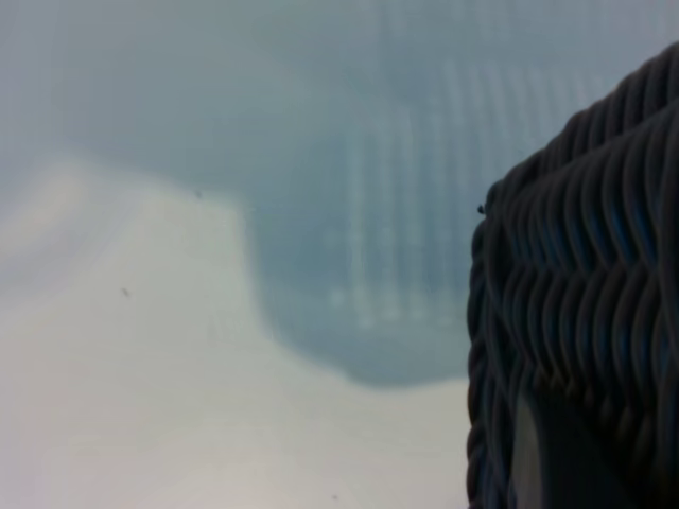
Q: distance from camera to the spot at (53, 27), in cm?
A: Close to 19.9 cm.
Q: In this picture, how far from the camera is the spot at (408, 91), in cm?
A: 23.5 cm or so.
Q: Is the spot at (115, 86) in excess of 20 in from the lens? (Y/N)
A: N
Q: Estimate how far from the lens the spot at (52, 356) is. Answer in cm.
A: I'd say 20.3 cm.
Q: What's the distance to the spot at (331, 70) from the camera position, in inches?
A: Close to 8.9 in.
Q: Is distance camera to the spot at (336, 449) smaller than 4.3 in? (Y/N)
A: N
